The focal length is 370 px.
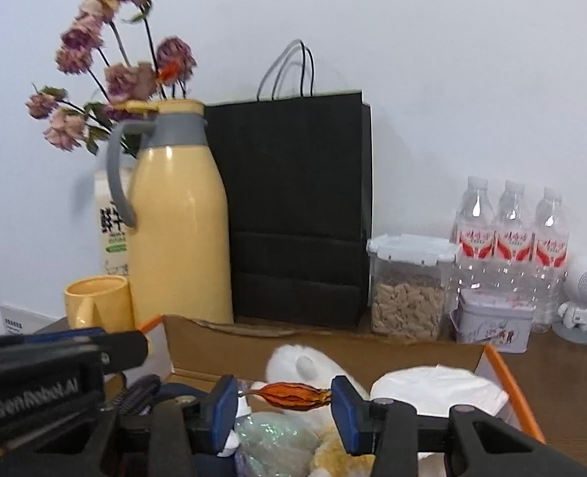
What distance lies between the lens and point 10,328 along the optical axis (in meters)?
1.012

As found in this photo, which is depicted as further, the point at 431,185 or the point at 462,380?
the point at 431,185

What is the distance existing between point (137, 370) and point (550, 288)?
569mm

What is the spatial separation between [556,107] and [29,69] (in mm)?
1265

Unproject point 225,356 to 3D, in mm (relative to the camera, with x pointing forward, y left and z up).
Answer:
(356, 69, -118)

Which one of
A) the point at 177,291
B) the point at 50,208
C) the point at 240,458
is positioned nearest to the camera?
the point at 240,458

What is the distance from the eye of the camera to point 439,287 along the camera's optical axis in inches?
17.57

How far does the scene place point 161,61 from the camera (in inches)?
18.28

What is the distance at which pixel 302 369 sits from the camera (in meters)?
0.230

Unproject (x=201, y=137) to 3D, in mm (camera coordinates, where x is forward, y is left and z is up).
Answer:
(456, 116, 132)

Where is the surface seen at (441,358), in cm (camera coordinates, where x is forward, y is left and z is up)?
(30.5, -13.5, -10.5)

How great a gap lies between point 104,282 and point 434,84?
0.590 m

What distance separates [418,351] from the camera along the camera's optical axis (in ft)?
1.012

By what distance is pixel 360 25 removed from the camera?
547 mm

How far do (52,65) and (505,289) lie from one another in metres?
1.149

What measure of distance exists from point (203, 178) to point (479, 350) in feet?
1.186

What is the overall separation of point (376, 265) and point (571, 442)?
0.322 m

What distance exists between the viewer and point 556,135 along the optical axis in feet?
1.559

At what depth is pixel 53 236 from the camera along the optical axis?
854 millimetres

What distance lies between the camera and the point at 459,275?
0.511 metres

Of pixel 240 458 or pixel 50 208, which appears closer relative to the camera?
pixel 240 458

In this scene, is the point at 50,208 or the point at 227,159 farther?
the point at 50,208

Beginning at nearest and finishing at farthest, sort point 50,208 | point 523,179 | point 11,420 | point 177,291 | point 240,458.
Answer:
point 11,420 < point 240,458 < point 177,291 < point 523,179 < point 50,208
